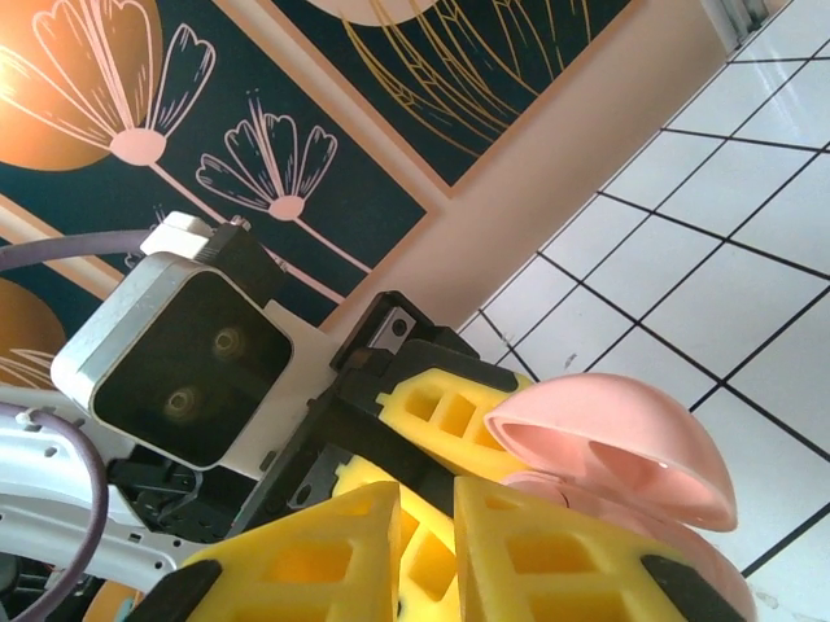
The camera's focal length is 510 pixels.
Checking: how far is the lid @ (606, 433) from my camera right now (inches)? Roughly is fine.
Approximately 3 in.
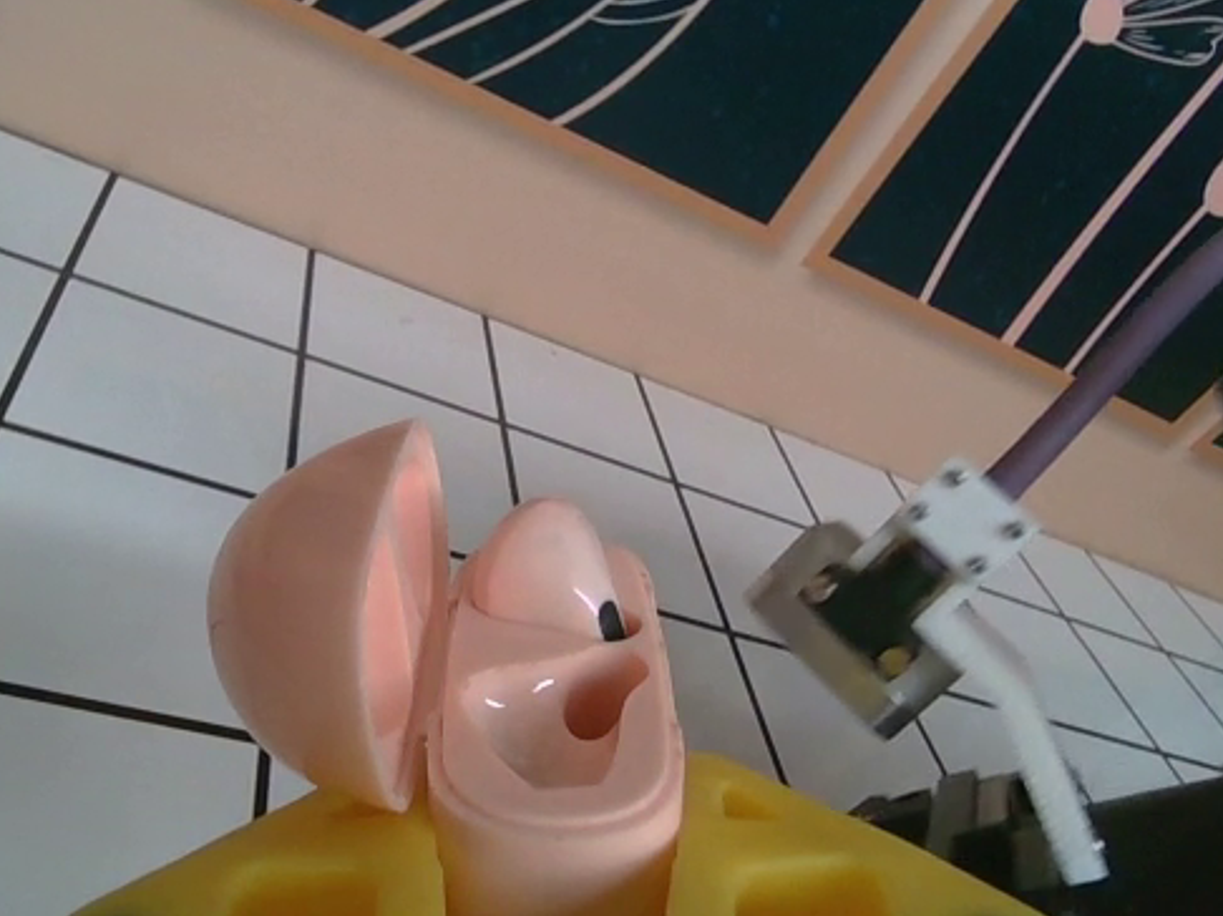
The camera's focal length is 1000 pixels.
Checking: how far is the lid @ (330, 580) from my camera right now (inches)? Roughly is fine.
Approximately 3 in.
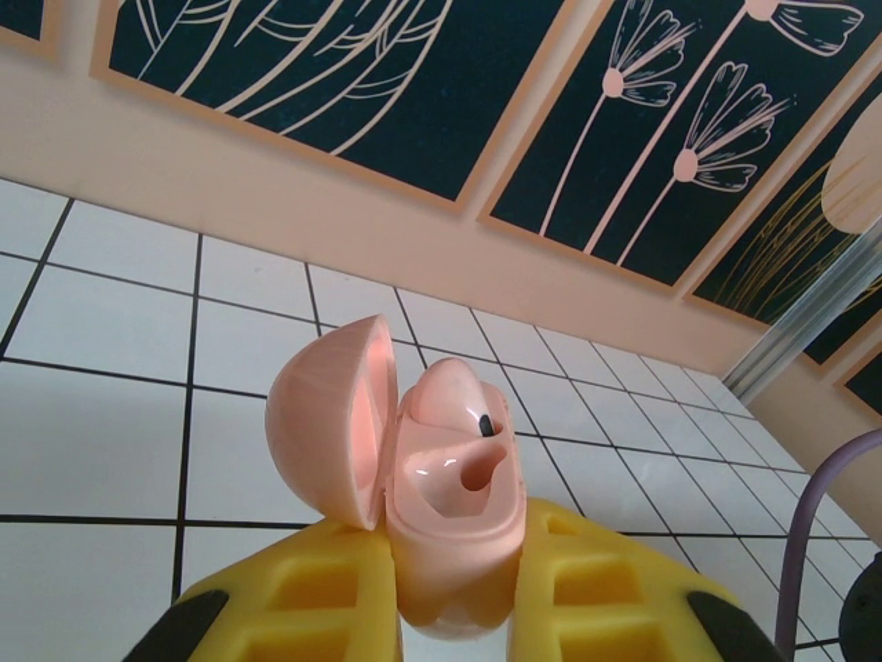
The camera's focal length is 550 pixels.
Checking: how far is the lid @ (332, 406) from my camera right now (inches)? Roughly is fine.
Approximately 3 in.
